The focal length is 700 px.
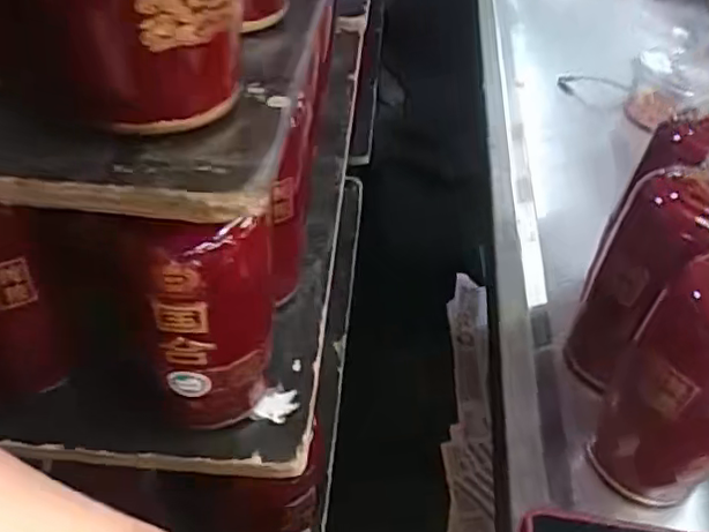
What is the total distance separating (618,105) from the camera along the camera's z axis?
88.5cm

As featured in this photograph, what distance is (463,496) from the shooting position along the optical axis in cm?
71.1

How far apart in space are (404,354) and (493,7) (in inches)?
24.18

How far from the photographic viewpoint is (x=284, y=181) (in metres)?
0.435

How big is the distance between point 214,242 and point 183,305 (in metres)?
0.035

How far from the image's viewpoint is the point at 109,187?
0.906 feet

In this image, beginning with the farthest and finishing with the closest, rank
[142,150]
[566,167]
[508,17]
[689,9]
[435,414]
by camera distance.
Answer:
[435,414] > [689,9] > [508,17] > [566,167] > [142,150]

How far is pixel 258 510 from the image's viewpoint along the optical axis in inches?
19.74

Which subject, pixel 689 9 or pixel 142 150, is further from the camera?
pixel 689 9

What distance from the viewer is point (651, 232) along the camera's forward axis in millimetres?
455

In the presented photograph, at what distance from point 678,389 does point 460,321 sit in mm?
517

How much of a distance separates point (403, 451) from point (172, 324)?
1.055 m

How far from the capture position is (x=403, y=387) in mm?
1320

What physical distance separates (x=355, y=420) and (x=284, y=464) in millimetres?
939

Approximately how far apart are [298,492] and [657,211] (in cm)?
31.1

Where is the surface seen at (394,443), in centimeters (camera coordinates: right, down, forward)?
(7.6, 34.1, 134.4)

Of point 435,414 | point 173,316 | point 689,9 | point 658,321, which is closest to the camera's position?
point 173,316

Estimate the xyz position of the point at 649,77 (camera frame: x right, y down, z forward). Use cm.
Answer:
(37.3, -23.8, 89.0)

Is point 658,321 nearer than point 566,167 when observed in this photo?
Yes

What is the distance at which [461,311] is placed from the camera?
0.910 meters

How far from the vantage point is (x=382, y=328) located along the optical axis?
1.278m

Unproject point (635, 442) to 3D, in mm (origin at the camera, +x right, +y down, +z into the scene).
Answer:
(185, 117, 462)

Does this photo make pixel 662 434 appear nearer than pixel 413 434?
Yes
